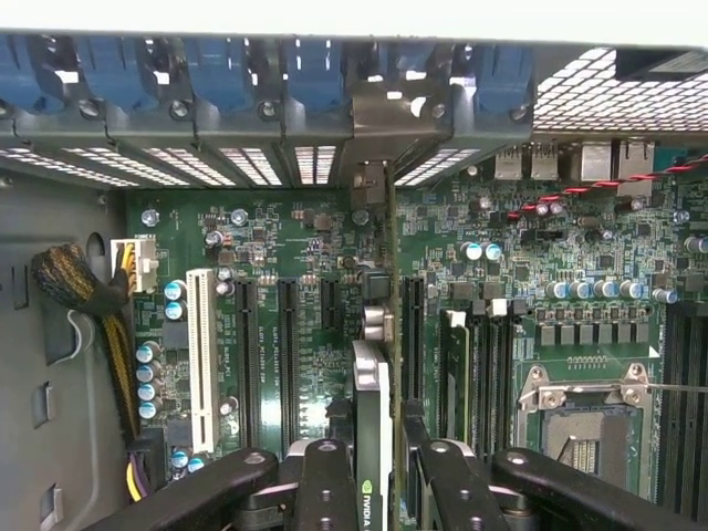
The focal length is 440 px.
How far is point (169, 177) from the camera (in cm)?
16.9
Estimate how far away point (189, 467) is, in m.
0.211
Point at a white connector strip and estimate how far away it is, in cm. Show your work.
Location: (200, 279)
Edges: (200, 269), (206, 451)
Size in pixels = √((206 - 200)² + (451 - 269)²) = 182 px
True size ≈ 8.6 cm
Depth = focal length · true size / size in pixels = 440 · 8.6 / 182 = 20.8 cm
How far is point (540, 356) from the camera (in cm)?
22.8
